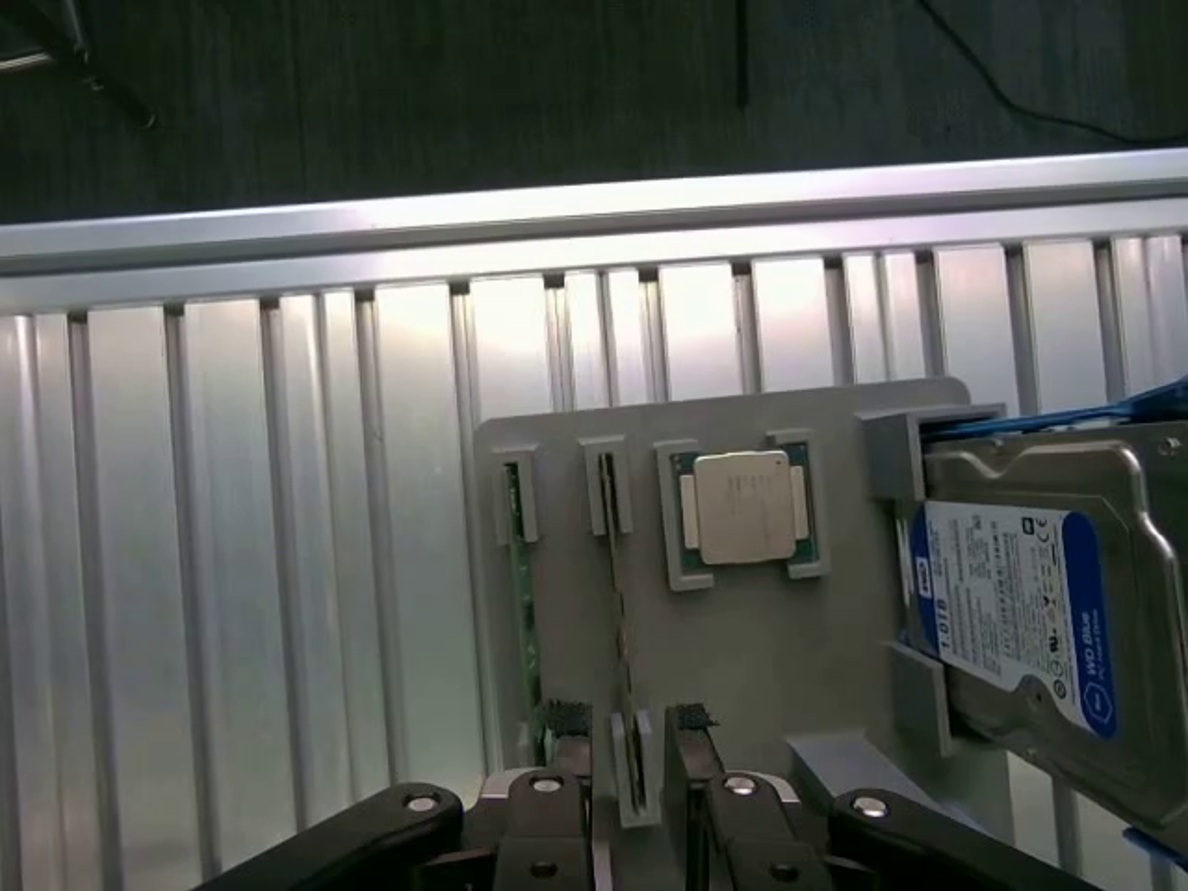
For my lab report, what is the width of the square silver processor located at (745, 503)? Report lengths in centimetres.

3.7 cm

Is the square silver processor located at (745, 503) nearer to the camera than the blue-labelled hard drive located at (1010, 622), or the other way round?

the blue-labelled hard drive

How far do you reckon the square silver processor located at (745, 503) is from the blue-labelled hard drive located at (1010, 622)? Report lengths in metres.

0.099 m

